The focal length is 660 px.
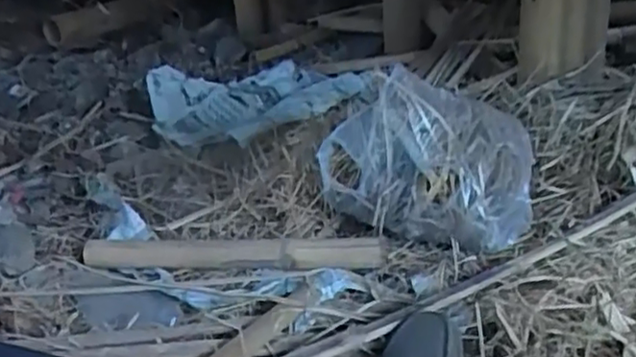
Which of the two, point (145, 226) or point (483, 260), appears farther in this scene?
point (145, 226)

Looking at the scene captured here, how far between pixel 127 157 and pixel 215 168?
22.8 centimetres

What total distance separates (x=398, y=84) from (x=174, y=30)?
1.16m

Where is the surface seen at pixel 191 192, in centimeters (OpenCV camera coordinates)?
(-22.8, 2.5, 119.3)

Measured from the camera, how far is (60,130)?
57.23 inches

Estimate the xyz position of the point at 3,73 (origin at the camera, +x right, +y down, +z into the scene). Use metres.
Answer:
(-0.825, -0.276, 1.735)

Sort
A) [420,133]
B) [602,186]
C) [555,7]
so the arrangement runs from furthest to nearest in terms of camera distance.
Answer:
[555,7] > [602,186] > [420,133]

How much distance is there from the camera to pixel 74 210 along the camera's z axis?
114.7 cm

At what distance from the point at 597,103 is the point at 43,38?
164.3cm

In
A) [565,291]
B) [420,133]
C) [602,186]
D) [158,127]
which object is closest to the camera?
[565,291]

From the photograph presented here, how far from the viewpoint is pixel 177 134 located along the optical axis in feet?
4.60

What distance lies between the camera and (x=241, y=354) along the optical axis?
0.75 m

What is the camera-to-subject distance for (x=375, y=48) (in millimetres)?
1895

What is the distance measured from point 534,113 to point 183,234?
2.099 ft

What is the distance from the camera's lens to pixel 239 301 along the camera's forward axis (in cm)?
86.9

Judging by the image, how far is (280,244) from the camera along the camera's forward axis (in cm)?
93.8

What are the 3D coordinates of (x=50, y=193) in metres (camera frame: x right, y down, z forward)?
(-0.494, 0.027, 1.220)

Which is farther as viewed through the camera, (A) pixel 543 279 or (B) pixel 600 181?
(B) pixel 600 181

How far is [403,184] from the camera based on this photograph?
92.3 cm

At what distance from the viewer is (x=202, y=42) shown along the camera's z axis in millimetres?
1840

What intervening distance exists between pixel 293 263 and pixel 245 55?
0.99 metres

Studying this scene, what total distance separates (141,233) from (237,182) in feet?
0.58

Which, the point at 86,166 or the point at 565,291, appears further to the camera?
the point at 86,166
